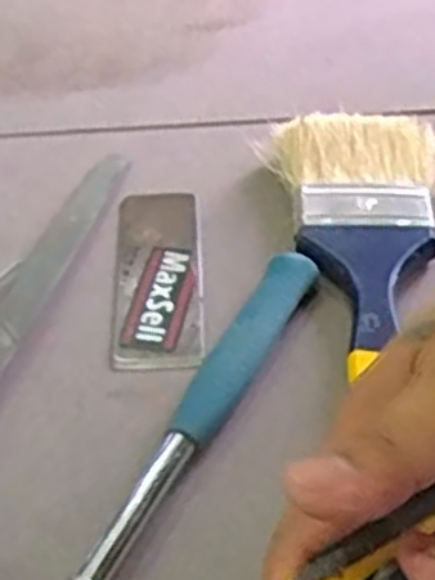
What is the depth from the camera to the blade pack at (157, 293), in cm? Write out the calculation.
Opposite edges: (157, 193), (157, 370)
Actual size across the view ≈ 9.3 cm
Size in pixels = 370 - 193 = 177 px
Focal length ≈ 960 px
Distance from the camera = focal length * actual size / size in pixels = 960 * 9.3 / 177 = 50.4 cm
